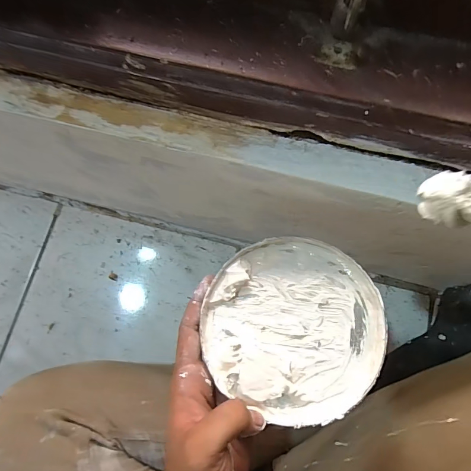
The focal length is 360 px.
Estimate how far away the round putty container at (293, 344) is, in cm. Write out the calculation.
Opposite edges: (294, 236), (294, 428)
Actual span ≈ 16.9 cm
Span in the image = 428 − 236 = 192 px
Depth = focal length × actual span ÷ span in the image = 360 × 16.9 ÷ 192 = 31.7 cm
